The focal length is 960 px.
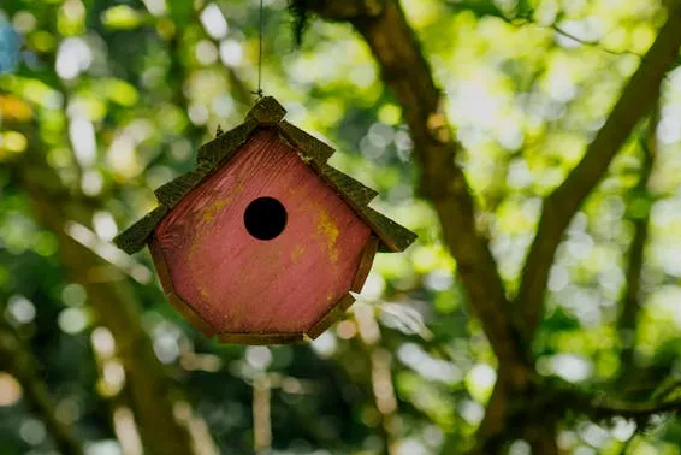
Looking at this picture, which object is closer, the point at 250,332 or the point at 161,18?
the point at 250,332

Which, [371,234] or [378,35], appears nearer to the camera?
[371,234]

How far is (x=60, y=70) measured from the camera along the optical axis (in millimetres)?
3833

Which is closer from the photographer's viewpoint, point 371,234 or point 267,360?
point 371,234

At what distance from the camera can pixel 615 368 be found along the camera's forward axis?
168 inches

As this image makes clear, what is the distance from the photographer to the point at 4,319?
342cm

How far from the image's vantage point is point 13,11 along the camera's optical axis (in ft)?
12.9

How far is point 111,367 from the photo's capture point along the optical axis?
414cm

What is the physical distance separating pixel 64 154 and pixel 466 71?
75.8 inches

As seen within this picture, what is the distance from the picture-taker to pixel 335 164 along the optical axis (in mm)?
5236

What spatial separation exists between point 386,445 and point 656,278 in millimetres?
2287

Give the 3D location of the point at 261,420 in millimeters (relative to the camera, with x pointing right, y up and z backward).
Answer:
(-371, -908, -4516)

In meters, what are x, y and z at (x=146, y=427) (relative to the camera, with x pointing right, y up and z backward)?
(-0.75, -0.77, -3.67)

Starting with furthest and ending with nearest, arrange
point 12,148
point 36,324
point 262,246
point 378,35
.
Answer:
point 36,324, point 12,148, point 378,35, point 262,246

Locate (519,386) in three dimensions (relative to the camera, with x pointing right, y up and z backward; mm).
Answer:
(515, -462, -2841)

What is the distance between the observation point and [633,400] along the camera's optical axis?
309cm

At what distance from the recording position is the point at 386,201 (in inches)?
214

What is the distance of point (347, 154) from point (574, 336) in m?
1.54

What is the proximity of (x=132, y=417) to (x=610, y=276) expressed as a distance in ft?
9.60

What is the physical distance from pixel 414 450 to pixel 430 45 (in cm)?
268

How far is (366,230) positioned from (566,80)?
275 cm

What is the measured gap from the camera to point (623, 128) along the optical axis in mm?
2537

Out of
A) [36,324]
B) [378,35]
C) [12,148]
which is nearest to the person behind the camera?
[378,35]
